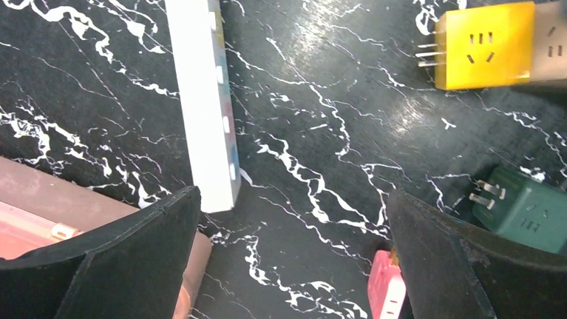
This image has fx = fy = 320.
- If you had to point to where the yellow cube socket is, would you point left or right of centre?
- Right
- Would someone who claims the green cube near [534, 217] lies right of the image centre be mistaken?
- No
